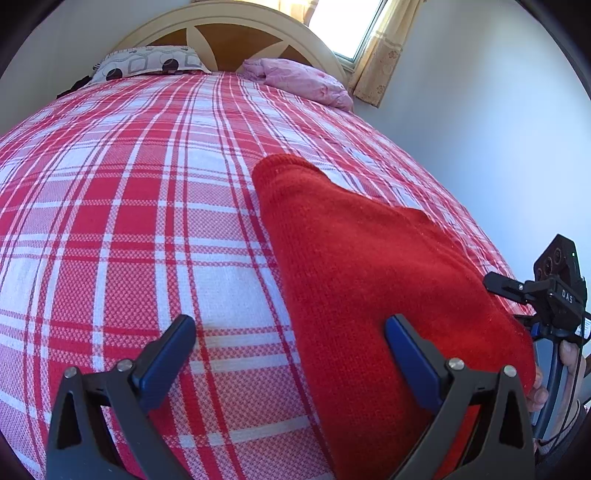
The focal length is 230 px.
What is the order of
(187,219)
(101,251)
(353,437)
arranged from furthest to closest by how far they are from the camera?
(187,219) > (101,251) > (353,437)

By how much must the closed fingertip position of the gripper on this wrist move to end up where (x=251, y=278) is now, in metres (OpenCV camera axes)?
(-0.024, -0.018, 0.014)

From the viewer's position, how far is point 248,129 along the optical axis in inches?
13.22

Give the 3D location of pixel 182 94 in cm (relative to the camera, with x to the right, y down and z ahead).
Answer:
(-27.5, -40.8, 43.1)

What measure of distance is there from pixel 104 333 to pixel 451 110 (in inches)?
83.52

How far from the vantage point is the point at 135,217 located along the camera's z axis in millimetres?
140

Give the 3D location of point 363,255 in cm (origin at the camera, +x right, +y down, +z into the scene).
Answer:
(4.3, 0.2, 12.5)

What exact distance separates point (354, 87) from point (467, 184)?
105.3 cm

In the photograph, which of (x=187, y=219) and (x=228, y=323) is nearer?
(x=228, y=323)

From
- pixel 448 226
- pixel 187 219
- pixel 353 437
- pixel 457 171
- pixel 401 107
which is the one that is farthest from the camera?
pixel 401 107

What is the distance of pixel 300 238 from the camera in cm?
13.1

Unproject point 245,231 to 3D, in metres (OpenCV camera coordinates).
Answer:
(-0.033, -0.016, 0.171)

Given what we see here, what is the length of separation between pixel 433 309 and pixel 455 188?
5.456ft

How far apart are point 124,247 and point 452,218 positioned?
576 millimetres

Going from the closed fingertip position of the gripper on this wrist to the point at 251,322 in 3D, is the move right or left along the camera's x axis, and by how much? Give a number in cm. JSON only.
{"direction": "left", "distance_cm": 2.1}

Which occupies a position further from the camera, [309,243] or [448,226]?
[448,226]

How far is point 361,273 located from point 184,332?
9.4cm

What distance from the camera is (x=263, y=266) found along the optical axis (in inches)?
6.09

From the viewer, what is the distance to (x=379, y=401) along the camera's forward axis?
7.5 cm

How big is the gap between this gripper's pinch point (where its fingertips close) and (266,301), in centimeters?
1.6

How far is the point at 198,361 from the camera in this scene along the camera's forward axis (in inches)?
3.86

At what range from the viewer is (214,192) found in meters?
0.189

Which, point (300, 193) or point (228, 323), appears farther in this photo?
point (300, 193)

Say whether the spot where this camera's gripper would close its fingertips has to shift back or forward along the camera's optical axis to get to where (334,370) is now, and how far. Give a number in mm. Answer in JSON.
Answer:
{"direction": "back", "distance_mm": 43}

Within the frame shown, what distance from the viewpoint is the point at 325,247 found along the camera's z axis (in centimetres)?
12.4

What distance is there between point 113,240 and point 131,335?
0.233ft

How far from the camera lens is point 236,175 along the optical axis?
22.1 centimetres
